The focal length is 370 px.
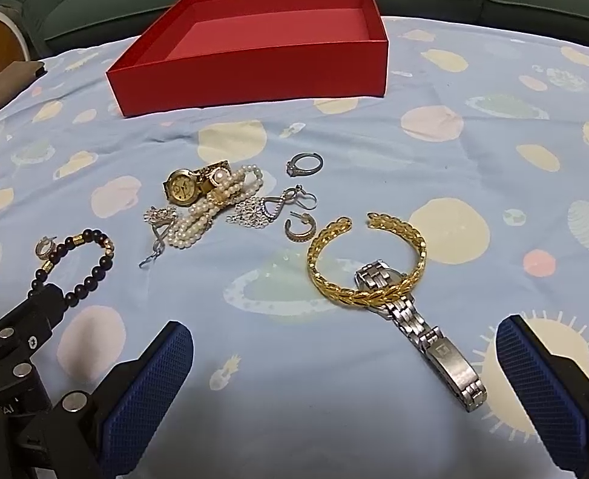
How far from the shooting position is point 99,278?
0.201m

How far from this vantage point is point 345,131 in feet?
0.827

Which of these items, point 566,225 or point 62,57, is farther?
point 62,57

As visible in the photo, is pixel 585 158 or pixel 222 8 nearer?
pixel 585 158

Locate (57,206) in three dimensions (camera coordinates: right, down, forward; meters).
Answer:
(-0.185, -0.021, 0.247)

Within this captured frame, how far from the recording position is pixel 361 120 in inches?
10.24

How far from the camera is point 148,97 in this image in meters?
0.291

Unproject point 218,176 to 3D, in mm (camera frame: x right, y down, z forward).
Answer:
(-47, -38, 223)

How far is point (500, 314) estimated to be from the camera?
0.515 ft

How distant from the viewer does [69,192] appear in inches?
10.04

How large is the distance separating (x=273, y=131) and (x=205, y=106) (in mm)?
81

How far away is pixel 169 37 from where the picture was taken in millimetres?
380

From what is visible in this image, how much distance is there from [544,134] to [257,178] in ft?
0.718

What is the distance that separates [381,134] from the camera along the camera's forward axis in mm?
248

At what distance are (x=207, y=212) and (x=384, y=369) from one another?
131mm

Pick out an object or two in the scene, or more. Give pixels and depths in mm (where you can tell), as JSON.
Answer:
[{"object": "gold cuff bracelet", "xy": [367, 259]}, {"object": "earring", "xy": [300, 227], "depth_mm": 207}, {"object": "ring", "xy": [306, 165]}, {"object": "empty red box", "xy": [256, 43]}, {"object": "dark bead bracelet", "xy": [74, 264]}, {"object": "gold watch", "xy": [187, 185], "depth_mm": 227}]

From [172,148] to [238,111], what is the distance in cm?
6.0

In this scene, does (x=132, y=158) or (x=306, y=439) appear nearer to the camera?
(x=306, y=439)
